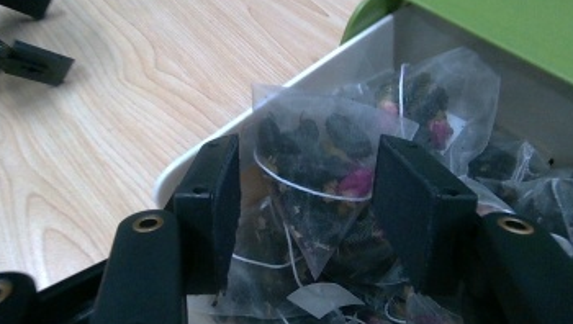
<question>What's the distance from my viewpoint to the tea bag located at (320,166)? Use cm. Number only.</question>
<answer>10.0</answer>
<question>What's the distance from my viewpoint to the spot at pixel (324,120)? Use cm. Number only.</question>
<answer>10.1</answer>
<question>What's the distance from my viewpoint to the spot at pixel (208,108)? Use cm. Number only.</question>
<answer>25.5</answer>
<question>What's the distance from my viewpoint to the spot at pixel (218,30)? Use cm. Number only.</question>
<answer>30.8</answer>
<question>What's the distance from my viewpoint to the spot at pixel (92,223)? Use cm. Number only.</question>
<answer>20.2</answer>
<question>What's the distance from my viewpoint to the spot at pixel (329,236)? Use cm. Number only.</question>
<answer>10.0</answer>
